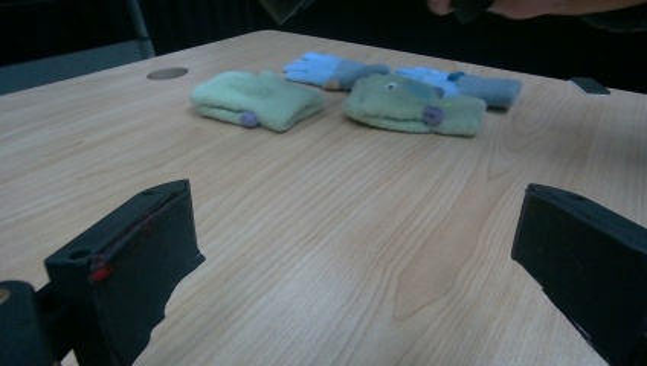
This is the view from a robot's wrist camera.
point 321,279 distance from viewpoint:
15.8 cm
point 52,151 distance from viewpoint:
26.2 cm
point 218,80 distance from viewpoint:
31.4 cm
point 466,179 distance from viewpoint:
22.2 cm
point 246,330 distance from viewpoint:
13.8 cm
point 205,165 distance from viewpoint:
24.1 cm
